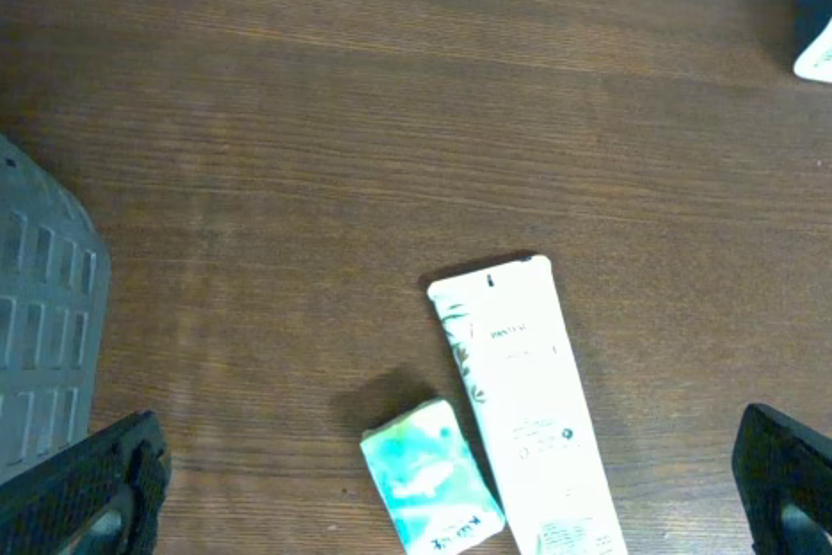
**Q: how far are the fingertips from the small teal packet at [440, 500]? No need to be exact.**
About 9 inches.

**How far are the tips of the gripper jaws from the white tube at [495, 303]? No need to be exact.**
About 9 inches.

